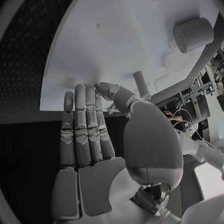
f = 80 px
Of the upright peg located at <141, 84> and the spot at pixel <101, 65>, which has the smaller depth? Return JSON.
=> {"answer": "spot at pixel <101, 65>"}
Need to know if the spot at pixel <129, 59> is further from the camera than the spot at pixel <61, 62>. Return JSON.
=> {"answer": true}
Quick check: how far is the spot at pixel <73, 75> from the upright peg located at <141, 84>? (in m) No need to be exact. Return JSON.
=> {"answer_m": 0.10}
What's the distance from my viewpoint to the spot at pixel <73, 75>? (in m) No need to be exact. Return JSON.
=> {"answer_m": 0.09}
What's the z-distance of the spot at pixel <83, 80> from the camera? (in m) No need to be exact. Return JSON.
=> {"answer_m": 0.10}
